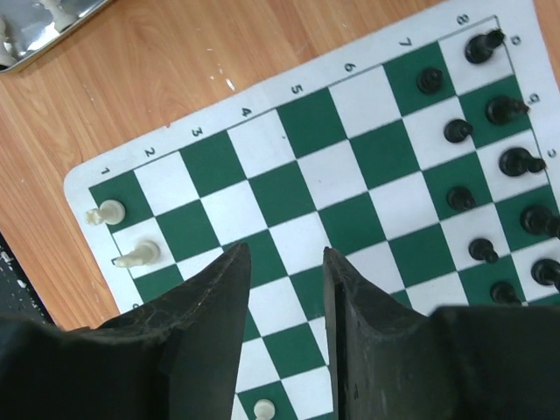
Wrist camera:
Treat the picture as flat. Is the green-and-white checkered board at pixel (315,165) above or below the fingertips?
above
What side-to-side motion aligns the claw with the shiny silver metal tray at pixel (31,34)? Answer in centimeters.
left 17.8 cm
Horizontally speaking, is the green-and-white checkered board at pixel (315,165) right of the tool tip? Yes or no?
yes
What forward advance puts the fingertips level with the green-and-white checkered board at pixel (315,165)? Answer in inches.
4.0 in
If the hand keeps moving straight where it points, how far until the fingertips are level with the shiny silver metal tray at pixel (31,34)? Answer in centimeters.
17.1 cm
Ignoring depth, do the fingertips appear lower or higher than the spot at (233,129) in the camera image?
lower
